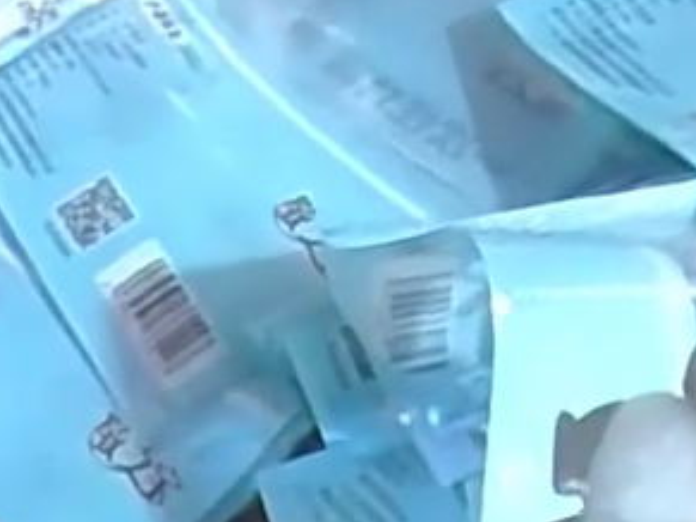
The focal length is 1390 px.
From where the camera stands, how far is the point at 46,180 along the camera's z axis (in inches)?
20.21

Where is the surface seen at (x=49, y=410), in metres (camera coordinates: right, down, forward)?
(-0.104, 0.052, 0.475)

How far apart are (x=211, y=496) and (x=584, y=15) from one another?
21.7 cm

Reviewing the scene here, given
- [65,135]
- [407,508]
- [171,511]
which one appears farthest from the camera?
[65,135]

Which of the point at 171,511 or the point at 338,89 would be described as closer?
the point at 171,511

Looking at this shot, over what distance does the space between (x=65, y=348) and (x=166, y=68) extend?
0.422 ft

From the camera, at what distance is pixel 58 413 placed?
0.474 m

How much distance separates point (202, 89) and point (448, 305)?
0.581 feet

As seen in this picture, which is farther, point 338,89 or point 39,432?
point 338,89

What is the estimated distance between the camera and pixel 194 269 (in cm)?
48.0

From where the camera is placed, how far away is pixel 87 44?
545 millimetres

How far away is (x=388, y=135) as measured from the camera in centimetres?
53.0

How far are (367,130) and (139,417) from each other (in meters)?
0.145

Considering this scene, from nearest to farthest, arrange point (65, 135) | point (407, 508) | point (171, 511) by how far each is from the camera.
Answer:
point (407, 508), point (171, 511), point (65, 135)

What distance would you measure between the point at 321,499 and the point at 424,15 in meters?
0.217

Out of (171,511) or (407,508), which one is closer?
(407,508)

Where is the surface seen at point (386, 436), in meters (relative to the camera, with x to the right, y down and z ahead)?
(0.011, 0.053, 0.427)

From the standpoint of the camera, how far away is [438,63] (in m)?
0.547

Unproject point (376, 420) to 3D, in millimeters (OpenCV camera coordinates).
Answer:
(8, 48, 426)

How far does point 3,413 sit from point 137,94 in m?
0.141

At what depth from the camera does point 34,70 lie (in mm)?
550

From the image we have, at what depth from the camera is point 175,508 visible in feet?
1.480

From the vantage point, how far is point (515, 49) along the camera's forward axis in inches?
20.82
